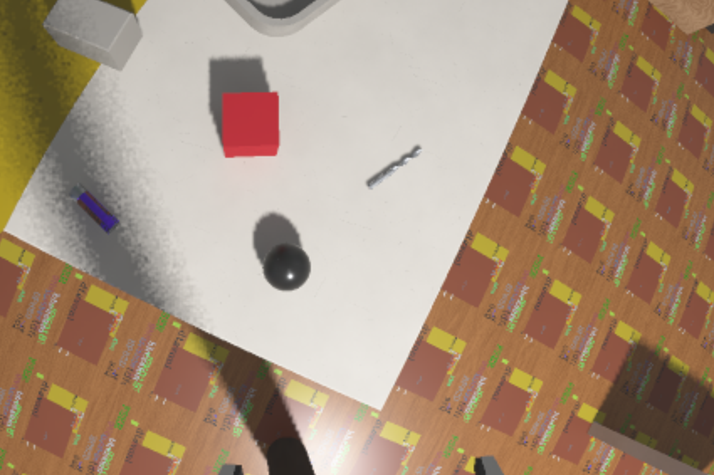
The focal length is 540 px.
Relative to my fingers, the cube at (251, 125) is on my left.
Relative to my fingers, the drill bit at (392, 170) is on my right.
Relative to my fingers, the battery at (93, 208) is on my left.
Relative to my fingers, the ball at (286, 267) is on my left.
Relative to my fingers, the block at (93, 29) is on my left.
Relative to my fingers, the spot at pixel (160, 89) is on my left.
